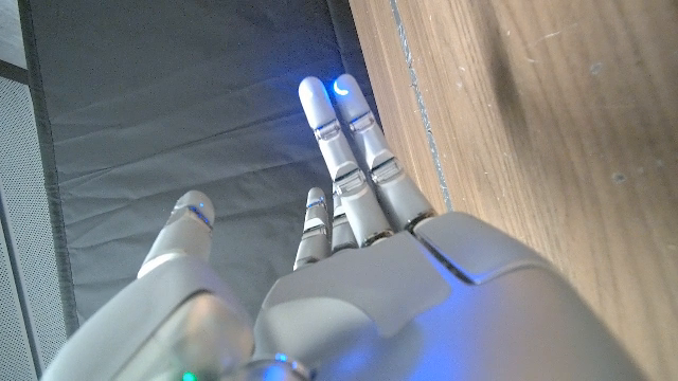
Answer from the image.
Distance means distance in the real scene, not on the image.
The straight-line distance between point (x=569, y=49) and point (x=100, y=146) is 82.1 cm.
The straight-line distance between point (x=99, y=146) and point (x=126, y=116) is 9.4 cm.
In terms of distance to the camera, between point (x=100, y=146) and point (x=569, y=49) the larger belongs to point (x=100, y=146).
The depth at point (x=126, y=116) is 57.5 cm.
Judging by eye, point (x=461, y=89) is 20.1 cm from the camera.
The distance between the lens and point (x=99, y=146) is 57.4 cm.
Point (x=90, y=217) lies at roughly 56.5 cm from the camera.
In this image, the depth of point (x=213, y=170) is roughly 55.9 cm.
